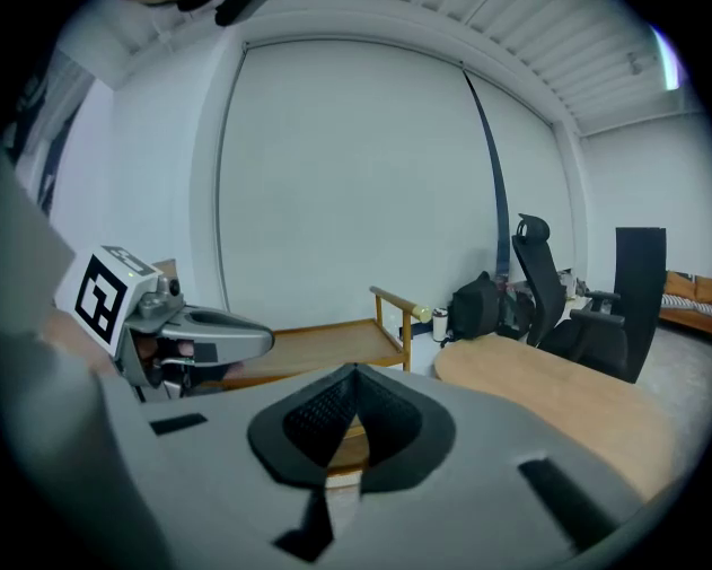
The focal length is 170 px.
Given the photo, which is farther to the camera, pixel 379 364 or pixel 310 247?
pixel 310 247

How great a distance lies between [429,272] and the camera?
36.90 inches

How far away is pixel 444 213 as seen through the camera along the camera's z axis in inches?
35.39

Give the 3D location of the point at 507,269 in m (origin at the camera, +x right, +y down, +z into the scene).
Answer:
(1.143, -0.113, 1.029)

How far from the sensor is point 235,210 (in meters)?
0.65

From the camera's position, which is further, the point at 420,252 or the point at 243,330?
the point at 420,252

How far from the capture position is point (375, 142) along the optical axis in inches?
29.14

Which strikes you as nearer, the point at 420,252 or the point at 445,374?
the point at 445,374

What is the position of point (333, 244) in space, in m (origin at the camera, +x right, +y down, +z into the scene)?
(-0.108, -0.194, 0.787)

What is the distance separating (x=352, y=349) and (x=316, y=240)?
51.8 centimetres

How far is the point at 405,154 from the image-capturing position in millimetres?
785

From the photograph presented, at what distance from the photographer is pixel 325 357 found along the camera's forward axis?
0.46m

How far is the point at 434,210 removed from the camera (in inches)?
34.72

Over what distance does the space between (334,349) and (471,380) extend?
1.753 ft

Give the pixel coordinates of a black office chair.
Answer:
(546, 280)

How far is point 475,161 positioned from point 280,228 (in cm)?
134.7

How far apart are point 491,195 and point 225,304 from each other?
179.4cm

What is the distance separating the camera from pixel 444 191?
0.87m
